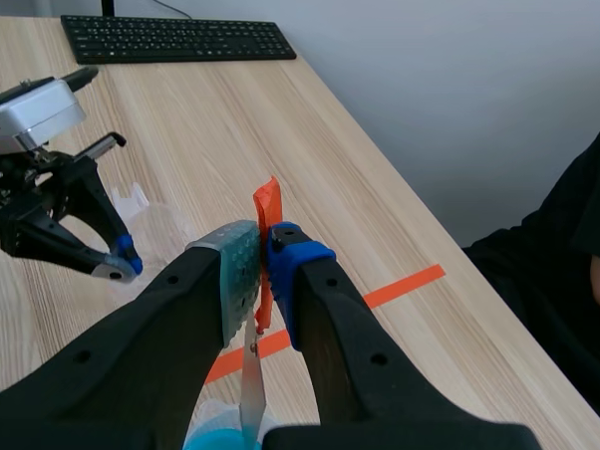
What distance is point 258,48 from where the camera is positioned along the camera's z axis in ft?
2.541

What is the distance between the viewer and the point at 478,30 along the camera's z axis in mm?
778

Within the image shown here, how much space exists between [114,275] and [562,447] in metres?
0.535

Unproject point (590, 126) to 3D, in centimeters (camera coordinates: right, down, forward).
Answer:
(64.9, -21.9, 85.8)

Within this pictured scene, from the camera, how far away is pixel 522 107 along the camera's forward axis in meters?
0.867

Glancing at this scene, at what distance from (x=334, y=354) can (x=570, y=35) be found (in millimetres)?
940

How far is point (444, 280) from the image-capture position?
0.563m

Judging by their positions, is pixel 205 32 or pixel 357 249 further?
pixel 205 32

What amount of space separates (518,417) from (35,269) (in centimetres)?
57.5

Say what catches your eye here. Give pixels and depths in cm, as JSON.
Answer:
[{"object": "plate", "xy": [214, 449], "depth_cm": 33.0}, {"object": "tag", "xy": [268, 205], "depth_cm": 12.3}, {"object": "black keyboard", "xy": [177, 36], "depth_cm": 70.8}]

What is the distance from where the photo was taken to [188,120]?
1.985 ft

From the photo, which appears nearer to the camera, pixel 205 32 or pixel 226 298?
pixel 226 298

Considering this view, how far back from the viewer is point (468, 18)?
0.768 m

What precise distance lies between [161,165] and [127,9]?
2.005ft

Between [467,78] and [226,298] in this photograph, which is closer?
[226,298]

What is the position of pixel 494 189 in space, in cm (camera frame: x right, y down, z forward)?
(52.3, -9.5, 103.9)

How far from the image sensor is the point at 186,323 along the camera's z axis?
8.5cm

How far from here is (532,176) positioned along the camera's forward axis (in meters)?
0.983
